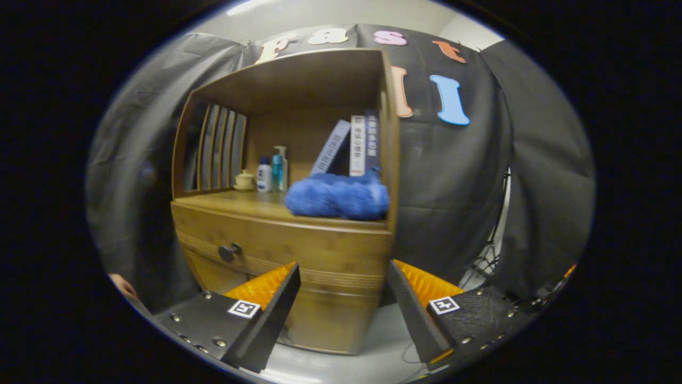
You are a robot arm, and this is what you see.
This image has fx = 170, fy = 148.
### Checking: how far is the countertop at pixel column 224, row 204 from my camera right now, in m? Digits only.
0.339

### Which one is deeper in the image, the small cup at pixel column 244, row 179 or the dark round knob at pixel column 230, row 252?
small cup

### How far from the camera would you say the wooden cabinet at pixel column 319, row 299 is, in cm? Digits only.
28.4

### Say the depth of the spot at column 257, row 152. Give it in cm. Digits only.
64.4

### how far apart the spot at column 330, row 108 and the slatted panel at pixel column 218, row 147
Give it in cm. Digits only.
45.4

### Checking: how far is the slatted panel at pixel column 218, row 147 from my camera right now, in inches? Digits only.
18.7

